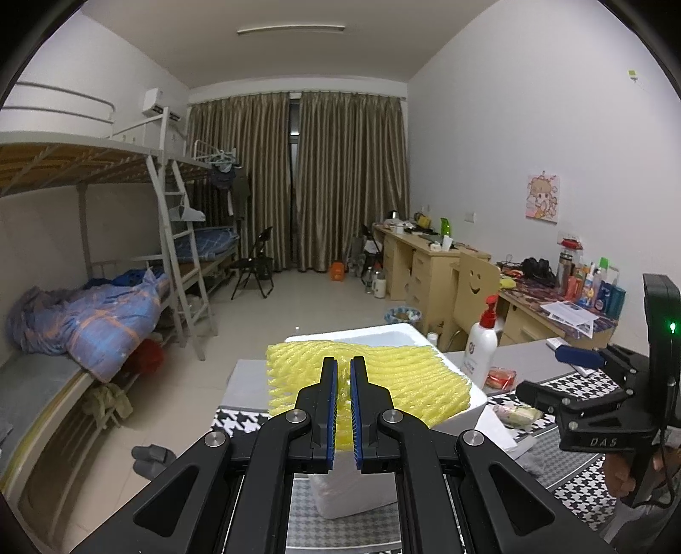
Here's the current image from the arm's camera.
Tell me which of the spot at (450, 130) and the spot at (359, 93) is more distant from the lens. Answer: The spot at (359, 93) is more distant.
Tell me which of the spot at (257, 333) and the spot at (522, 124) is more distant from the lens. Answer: The spot at (257, 333) is more distant.
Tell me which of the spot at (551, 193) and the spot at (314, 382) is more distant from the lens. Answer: The spot at (551, 193) is more distant.
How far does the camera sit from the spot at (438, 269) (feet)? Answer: I'd estimate 6.0 feet.
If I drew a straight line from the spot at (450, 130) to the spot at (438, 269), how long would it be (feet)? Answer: Approximately 5.5 feet.
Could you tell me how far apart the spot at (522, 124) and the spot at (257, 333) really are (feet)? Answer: The distance is about 8.7 feet.
